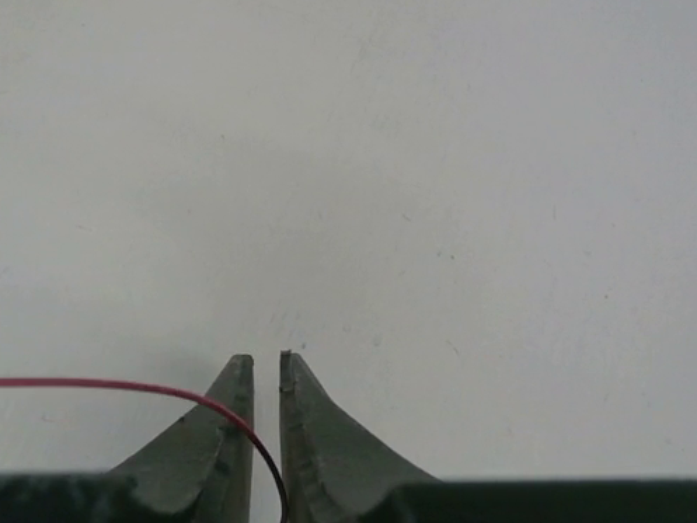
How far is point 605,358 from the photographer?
0.25m

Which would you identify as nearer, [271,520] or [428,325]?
[271,520]

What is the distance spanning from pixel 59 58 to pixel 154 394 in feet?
0.50

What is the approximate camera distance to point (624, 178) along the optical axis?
28.8 centimetres

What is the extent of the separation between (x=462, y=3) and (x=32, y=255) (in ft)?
0.76

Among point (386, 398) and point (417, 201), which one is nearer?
point (386, 398)

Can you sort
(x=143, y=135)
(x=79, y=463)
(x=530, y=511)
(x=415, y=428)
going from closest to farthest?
(x=530, y=511) → (x=79, y=463) → (x=415, y=428) → (x=143, y=135)

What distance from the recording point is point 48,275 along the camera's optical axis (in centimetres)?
21.4

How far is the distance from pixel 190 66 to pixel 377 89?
8.4 cm

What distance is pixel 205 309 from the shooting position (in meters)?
0.22

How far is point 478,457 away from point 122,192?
0.17m

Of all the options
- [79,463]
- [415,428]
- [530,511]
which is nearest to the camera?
[530,511]

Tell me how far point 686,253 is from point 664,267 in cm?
1.4

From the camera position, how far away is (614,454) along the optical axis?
23.7cm

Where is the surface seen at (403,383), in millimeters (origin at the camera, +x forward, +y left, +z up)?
(229, -20, -46)

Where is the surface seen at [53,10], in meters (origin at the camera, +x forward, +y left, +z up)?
(0.257, 0.130, 0.111)

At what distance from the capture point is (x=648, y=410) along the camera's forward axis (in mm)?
247

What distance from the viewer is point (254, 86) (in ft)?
0.87

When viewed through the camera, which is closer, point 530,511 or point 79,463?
point 530,511

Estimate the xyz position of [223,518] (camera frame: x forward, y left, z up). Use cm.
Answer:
(6.8, 1.5, -3.0)

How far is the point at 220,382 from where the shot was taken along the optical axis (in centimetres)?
11.5

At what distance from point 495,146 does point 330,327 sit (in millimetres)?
114

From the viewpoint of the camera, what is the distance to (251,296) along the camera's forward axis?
0.750 ft
